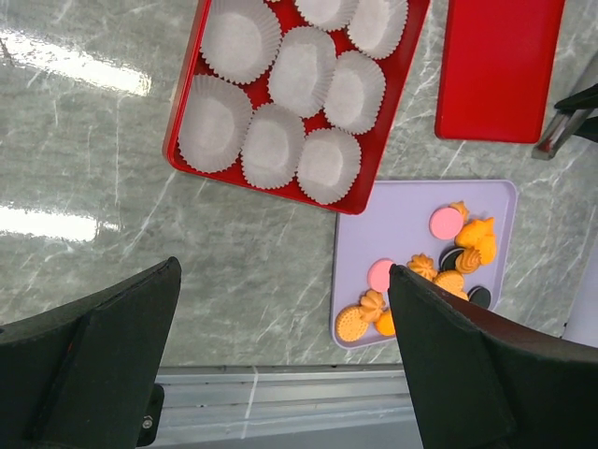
1. Scanning the photo from top to bottom, do you reach the pink cookie located at (447, 219) before the small orange cookie located at (351, 327)?
Yes
2. If the small orange cookie located at (351, 327) started tipping sideways toward the pink cookie located at (447, 219), which side of the small orange cookie located at (351, 327), left or right as the camera sees it, would need a brace?
Right
3. After turning the image 90 degrees clockwise, is the small orange cookie located at (351, 327) below or above the pink cookie located at (447, 219)?
Above
